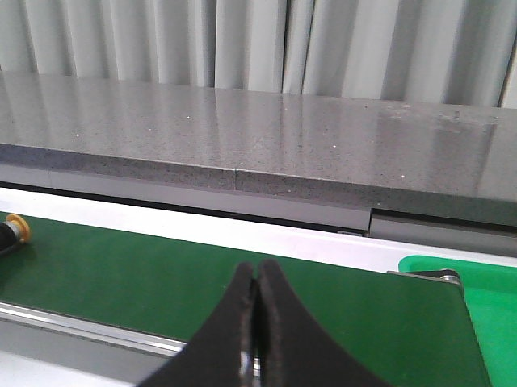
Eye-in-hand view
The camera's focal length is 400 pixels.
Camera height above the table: 34.5 cm.
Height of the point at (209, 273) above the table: 7.1 cm.
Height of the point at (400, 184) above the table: 9.4 cm.
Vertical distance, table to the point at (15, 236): 8.0 cm.
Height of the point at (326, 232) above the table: 0.0 cm.
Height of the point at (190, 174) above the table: 7.6 cm.
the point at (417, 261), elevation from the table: 3.3 cm.
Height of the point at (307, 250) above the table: 0.0 cm.
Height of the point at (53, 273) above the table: 6.8 cm.
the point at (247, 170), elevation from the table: 9.2 cm.
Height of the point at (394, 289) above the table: 7.3 cm.
